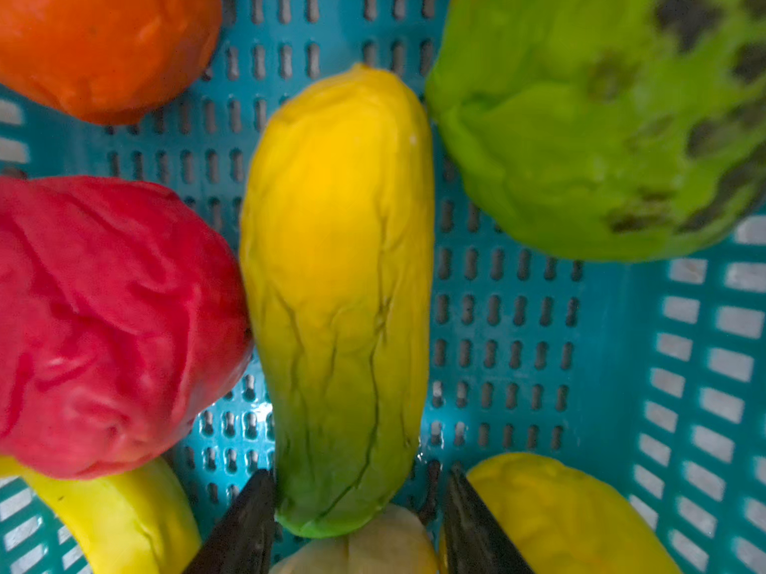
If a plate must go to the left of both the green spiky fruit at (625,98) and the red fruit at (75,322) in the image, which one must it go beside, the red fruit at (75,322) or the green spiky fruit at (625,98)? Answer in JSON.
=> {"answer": "the red fruit"}
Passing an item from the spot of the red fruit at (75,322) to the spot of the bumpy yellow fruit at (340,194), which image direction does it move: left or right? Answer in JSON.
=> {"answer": "right"}
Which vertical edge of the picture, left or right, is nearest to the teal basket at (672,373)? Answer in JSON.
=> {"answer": "right"}
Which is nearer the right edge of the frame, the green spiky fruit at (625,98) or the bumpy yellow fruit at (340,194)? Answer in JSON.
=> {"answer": "the green spiky fruit"}
